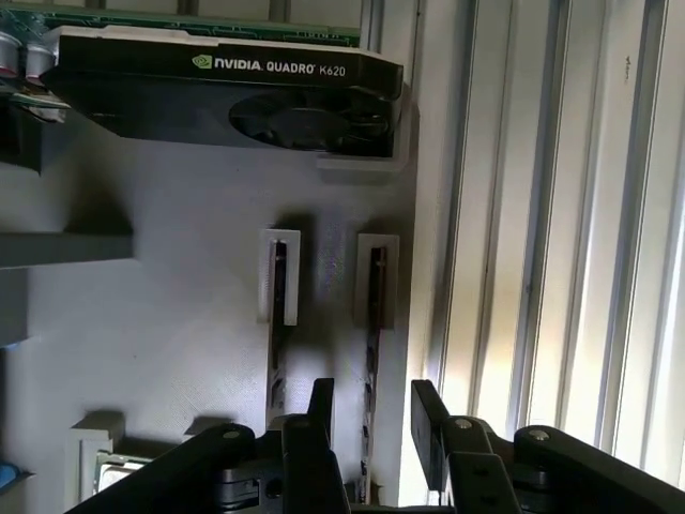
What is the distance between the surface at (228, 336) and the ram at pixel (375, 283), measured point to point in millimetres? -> About 68 mm
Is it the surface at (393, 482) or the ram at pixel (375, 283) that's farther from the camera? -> The surface at (393, 482)
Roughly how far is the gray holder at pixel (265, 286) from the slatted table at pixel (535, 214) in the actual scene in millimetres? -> About 116 mm
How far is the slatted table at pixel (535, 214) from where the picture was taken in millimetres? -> About 179 mm
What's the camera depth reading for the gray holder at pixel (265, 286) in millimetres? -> About 157 mm
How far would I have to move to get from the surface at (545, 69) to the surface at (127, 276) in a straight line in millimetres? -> About 195 mm
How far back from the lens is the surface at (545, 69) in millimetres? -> About 176 mm
